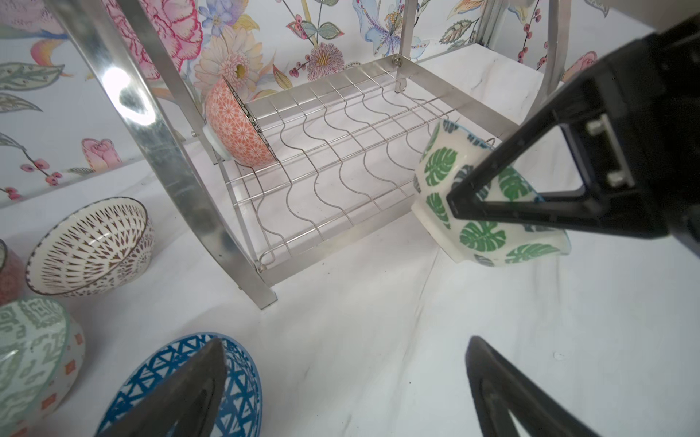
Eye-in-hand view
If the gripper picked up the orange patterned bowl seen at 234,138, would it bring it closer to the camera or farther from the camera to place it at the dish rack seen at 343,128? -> farther
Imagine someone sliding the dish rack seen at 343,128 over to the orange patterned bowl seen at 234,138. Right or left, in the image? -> left
